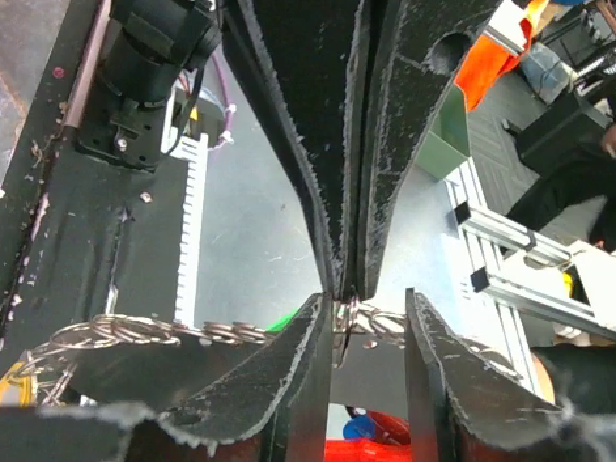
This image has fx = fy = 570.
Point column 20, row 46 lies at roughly 0.530 m from the camera.
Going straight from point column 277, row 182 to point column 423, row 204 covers 0.239 m.
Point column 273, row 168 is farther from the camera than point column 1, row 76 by 0.132 m.
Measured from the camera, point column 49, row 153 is 0.490 m away.
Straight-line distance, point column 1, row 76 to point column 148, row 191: 0.150 m.
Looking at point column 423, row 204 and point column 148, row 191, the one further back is point column 423, row 204.
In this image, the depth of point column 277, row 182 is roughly 0.624 m.
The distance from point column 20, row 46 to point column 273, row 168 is 0.259 m.
